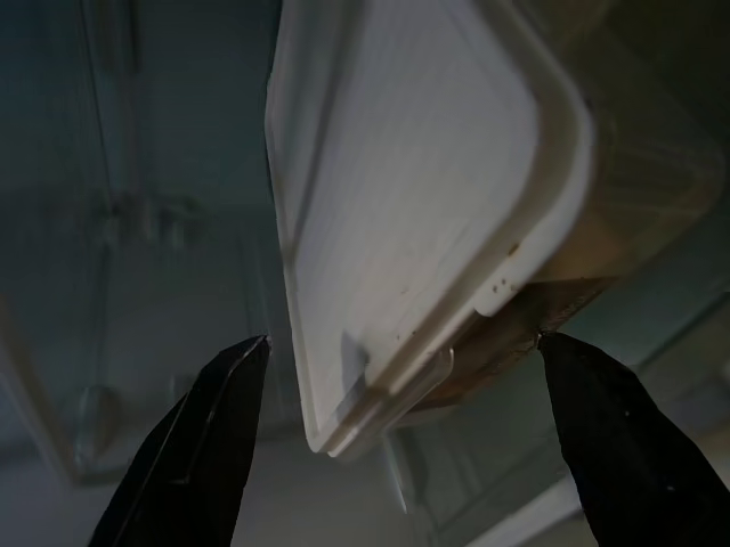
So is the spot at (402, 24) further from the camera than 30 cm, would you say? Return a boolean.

False

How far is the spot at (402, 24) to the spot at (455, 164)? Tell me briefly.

The distance from the spot at (402, 24) to the spot at (455, 164) is 5.1 cm.

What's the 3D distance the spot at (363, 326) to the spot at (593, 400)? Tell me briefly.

As the crow flies, the spot at (363, 326) to the spot at (593, 400) is 8.2 cm.

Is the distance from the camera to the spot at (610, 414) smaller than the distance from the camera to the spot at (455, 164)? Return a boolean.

True

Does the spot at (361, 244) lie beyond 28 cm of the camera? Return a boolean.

False

